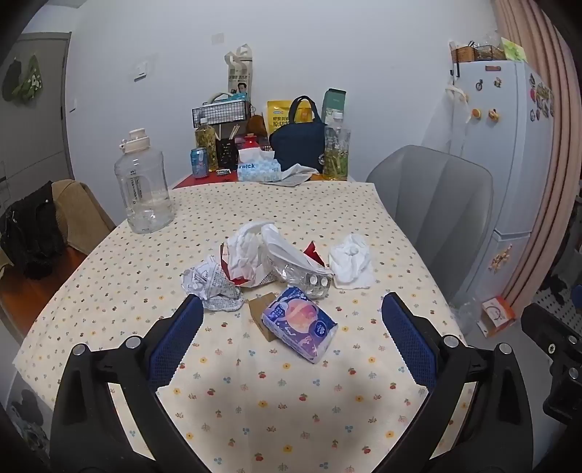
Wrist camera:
the white tissue wad @ [350, 260] width: 65mm
point-to-point distance the navy bag @ [295, 143]–the small cardboard box @ [257, 304]: 647mm
closest between the navy bag and the white tissue wad @ [350, 260]: The white tissue wad
depth of the small cardboard box @ [257, 304]: 238mm
